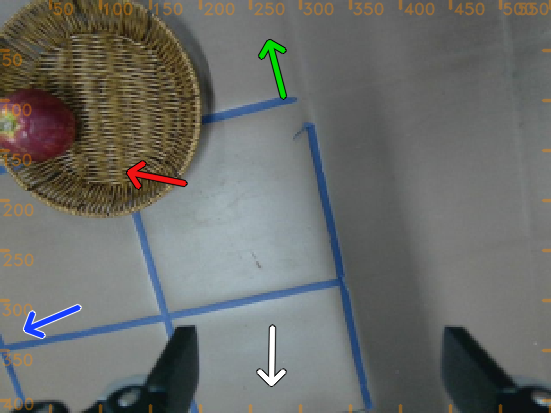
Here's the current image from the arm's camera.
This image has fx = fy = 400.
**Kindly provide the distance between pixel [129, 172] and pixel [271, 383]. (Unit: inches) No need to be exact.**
Looks like 13 inches.

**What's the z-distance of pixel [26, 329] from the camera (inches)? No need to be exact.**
Maybe 21 inches.

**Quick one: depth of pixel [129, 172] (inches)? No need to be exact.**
I'd estimate 19 inches.

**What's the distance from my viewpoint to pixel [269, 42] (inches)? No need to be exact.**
I'd estimate 18 inches.

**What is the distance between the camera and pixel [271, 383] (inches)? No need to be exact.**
About 21 inches.

